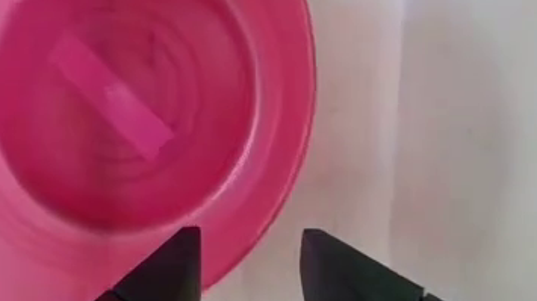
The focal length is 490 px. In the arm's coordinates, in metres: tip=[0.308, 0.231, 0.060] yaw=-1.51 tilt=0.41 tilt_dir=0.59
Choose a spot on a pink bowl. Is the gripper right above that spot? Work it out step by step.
Pink bowl: pixel (71, 50)
Going straight down, the gripper lands at: (275, 234)
Gap right in the picture ≈ -0.064 m
Gap up in the picture ≈ 0.060 m
Picture right, in the arm's axes = (cos(yaw), sin(yaw)) = (cos(-1.51), sin(-1.51)) = (0.061, -0.998)
Picture up, in the arm's axes = (-sin(yaw), cos(yaw)) = (0.998, 0.061)
Move = gap right × picture right + gap up × picture up = -0.064 × (0.061, -0.998) + 0.060 × (0.998, 0.061) = (0.056, 0.068) m
Goal = tip + move = (0.308, 0.231) + (0.056, 0.068) = (0.364, 0.299) m
Length of the move = √(0.056² + 0.068²) = 0.088 m
Lined up (within 0.02 m)? 0.088 ≥ 0.02, so no
